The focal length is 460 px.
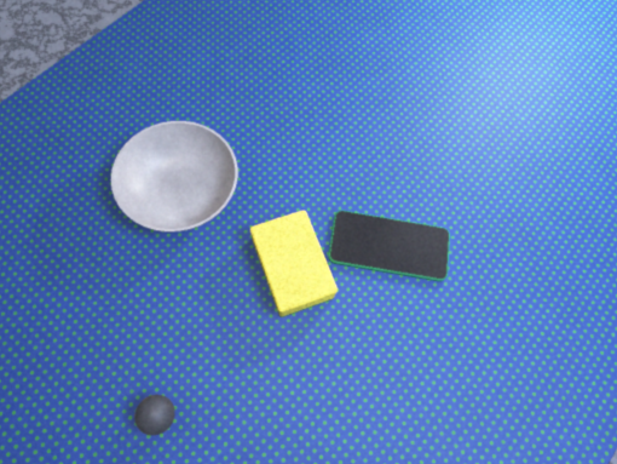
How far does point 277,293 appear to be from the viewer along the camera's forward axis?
1.786 feet

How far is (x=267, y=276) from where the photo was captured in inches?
21.76

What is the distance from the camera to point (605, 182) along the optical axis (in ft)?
2.21

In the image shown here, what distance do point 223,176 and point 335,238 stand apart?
173 mm

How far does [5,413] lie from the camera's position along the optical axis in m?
0.52

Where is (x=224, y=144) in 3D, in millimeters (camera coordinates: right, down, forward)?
(-111, -115, 610)

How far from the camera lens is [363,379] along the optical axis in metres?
0.55

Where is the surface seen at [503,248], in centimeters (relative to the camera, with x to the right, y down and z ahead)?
(26.6, 2.3, 62.5)

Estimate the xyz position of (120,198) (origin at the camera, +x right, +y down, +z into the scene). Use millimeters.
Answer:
(-235, -42, 578)

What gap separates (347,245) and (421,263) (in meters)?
0.10

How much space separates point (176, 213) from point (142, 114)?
170mm

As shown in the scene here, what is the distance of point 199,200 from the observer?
622mm

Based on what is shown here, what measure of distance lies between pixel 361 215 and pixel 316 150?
119 millimetres

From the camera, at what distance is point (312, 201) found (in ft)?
2.09

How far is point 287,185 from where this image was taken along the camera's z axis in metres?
0.64

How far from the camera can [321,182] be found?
648 mm

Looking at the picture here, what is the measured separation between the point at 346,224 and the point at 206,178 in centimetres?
20.2
